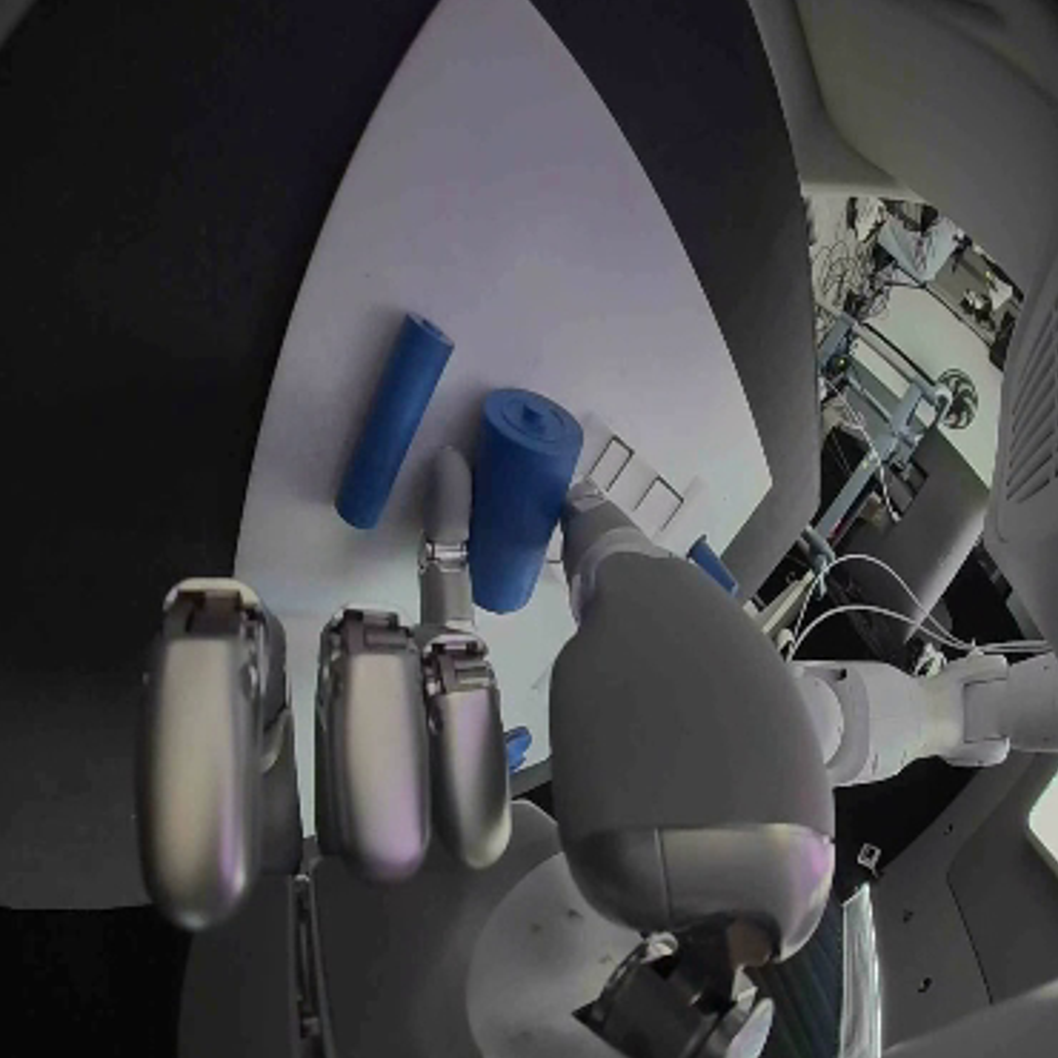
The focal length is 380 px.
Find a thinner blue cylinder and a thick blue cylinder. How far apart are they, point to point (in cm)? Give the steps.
Thinner blue cylinder: pixel (390, 418), depth ≈ 9.7 cm
Thick blue cylinder: pixel (518, 493), depth ≈ 11.4 cm
Offset in the image plane ≈ 3.8 cm
Depth offset = 11.4 - 9.7 = 1.7 cm
Distance = √(offset in the image plane² + depth offset²) = √(3.8² + 1.7²) = 4.2 cm
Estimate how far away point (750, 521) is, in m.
0.352
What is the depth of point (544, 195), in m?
0.087
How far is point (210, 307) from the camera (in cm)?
6.6
